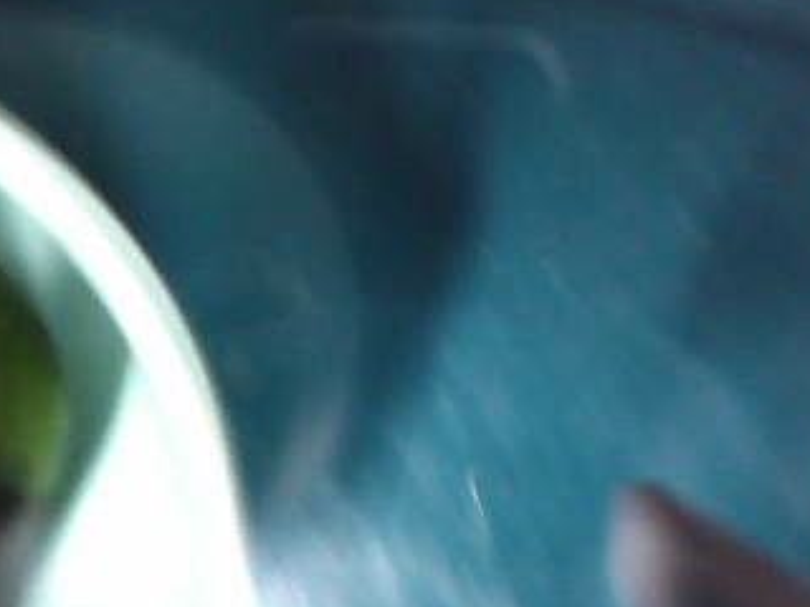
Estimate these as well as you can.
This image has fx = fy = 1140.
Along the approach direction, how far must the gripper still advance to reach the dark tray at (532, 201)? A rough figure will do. 36 millimetres.
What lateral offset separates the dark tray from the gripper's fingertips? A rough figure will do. Right 25 millimetres.
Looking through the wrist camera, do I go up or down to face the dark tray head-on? Up.
